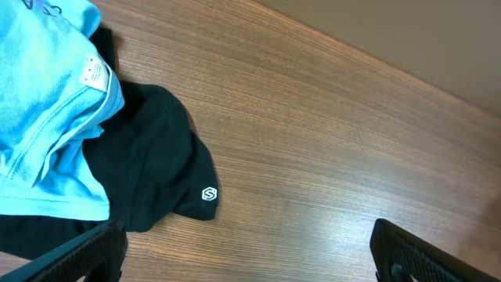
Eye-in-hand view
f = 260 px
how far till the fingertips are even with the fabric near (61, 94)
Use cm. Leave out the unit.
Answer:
14.2
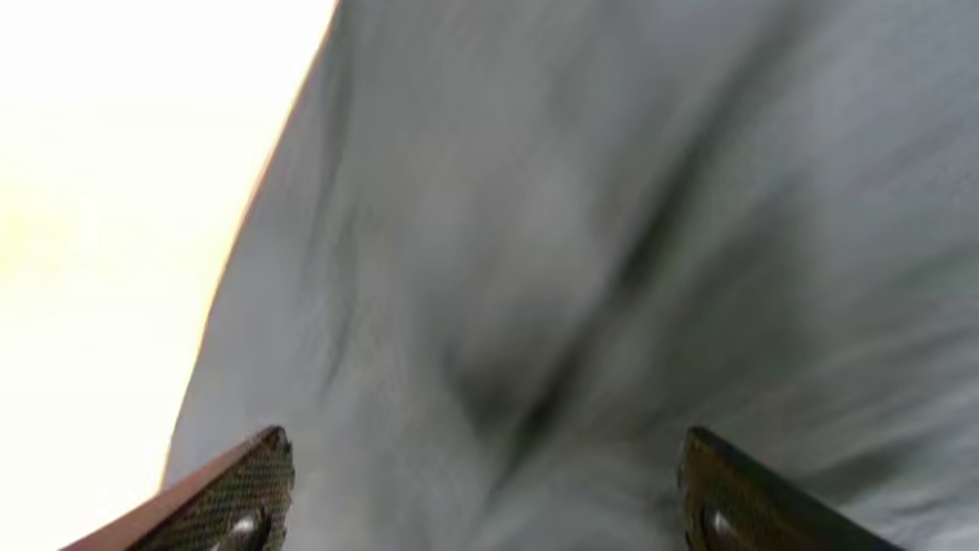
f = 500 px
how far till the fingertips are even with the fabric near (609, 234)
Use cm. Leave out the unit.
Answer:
7.7
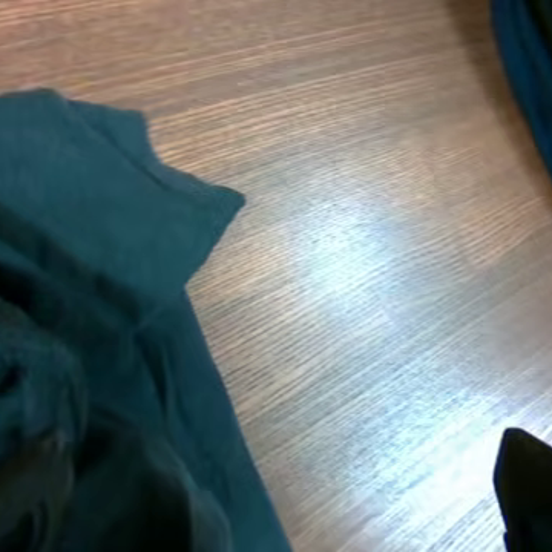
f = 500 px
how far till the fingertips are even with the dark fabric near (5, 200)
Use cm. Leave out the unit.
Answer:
12.3
